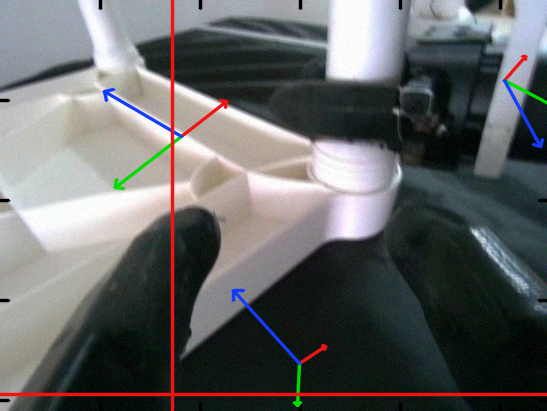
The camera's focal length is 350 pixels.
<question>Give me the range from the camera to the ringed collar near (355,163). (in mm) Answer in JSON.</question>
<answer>{"value_mm": 182}</answer>
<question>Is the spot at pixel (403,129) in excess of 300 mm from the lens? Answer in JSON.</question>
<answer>{"value": false}</answer>
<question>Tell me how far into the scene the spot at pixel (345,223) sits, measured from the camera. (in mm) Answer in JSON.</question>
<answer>{"value_mm": 208}</answer>
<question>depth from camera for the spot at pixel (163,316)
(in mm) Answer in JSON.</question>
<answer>{"value_mm": 63}</answer>
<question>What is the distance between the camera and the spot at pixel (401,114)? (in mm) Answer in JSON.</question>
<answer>{"value_mm": 138}</answer>
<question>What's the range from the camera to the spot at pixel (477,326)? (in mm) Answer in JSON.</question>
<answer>{"value_mm": 63}</answer>
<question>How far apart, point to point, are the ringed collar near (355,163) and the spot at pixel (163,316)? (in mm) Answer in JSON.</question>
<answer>{"value_mm": 141}</answer>
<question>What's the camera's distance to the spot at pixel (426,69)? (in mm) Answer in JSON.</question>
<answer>{"value_mm": 137}</answer>
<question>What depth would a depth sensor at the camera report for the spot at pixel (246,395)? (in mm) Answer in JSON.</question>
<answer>{"value_mm": 149}</answer>
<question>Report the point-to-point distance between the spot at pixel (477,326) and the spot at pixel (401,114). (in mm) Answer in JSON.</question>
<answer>{"value_mm": 96}</answer>
